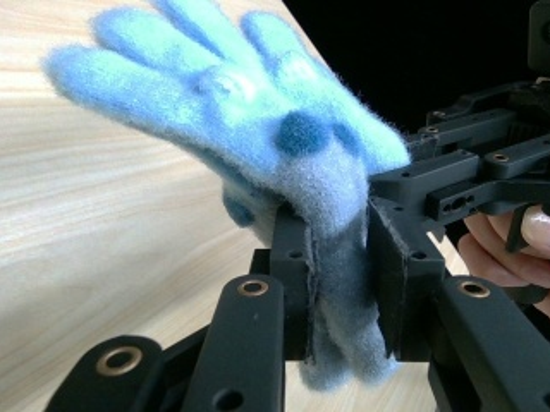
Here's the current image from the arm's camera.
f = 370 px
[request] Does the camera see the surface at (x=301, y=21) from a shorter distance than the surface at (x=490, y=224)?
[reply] no
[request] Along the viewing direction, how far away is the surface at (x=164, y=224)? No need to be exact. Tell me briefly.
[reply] Estimated at 9 in.
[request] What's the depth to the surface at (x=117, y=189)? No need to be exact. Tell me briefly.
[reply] 9 in or so.
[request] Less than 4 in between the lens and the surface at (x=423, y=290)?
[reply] yes
